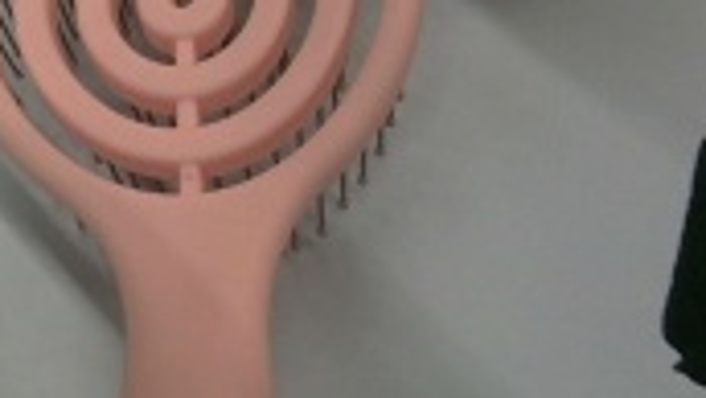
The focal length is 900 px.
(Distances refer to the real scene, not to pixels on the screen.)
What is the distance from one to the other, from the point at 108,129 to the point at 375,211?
0.052 metres

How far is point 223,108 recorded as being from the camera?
13.2 cm

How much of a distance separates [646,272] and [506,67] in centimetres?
4.3

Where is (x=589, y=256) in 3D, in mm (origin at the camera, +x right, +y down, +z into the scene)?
(38, 9, 162)

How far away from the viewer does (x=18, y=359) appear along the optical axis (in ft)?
0.455

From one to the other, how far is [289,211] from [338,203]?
0.104ft

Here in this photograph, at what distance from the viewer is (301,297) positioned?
151 mm

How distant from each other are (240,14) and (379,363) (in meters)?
0.059

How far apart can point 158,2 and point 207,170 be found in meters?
0.027

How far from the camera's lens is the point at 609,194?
0.167 m

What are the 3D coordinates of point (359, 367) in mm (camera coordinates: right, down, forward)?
(0, 26, 147)

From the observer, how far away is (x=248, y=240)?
0.125m

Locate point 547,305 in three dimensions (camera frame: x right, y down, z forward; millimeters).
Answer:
(30, 17, 157)

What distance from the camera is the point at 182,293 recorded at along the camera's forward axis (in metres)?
0.121

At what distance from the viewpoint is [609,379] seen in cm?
15.3

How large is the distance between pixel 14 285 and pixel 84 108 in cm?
3.7

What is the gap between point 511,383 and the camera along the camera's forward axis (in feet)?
0.494

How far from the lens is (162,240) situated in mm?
123
